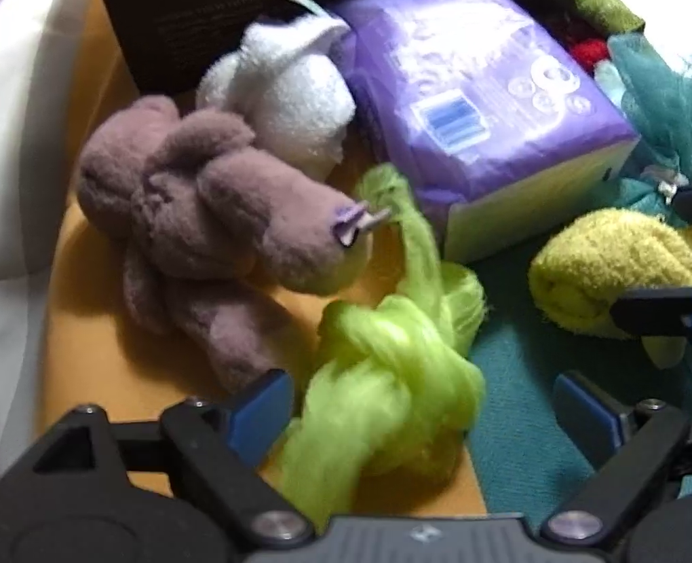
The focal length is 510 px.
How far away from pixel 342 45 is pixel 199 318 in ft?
0.499

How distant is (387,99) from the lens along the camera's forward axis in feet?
0.697

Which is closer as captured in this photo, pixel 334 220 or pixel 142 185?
pixel 334 220

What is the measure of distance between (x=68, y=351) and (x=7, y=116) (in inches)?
8.69

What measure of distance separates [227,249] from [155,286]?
42 millimetres

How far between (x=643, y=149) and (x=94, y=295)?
0.941 ft

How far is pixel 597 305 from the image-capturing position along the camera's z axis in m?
0.185

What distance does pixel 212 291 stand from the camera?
7.89 inches

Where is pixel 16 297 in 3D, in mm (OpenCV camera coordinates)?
(-233, 14, 299)

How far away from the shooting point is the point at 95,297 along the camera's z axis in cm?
23.5

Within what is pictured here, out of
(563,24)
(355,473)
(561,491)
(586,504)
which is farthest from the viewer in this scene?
(563,24)

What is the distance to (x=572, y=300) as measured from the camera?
0.629 feet

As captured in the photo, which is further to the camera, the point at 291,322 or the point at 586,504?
the point at 291,322

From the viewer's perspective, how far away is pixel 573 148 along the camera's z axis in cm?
18.6

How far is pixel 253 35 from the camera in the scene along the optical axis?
18.9 cm

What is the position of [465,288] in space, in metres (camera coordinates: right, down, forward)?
(0.046, 0.003, 0.193)

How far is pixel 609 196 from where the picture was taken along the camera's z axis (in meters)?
0.212

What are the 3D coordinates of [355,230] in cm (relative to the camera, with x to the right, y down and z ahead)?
(0.3, -1.7, 17.0)

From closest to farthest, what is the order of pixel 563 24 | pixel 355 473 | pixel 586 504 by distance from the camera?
pixel 586 504, pixel 355 473, pixel 563 24

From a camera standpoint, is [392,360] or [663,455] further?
[392,360]

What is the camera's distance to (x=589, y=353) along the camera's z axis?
8.11 inches

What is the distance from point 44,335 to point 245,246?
13.7 centimetres

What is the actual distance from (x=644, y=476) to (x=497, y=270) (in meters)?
0.171
